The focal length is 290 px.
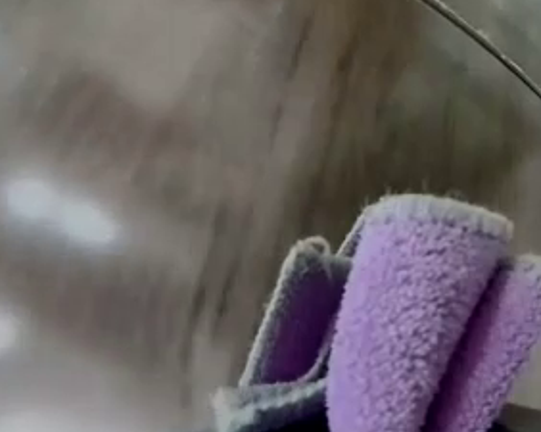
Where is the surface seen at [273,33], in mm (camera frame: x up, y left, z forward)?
(77, 3, 118)

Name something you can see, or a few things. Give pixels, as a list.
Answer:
- purple cloth (424, 360)

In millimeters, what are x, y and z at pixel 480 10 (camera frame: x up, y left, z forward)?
(152, -129, 146)

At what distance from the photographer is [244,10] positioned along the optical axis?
119mm

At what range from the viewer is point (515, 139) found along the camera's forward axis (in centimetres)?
13.5

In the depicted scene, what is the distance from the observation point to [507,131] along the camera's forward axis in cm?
13.4

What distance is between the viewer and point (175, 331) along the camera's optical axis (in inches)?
3.89

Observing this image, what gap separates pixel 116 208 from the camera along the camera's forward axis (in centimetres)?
10.1

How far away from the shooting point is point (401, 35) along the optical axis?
0.13 metres

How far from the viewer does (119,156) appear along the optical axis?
0.339ft

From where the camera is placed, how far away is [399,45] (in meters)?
0.13

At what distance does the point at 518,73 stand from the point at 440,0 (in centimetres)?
7.8

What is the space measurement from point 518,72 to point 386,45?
0.12 metres
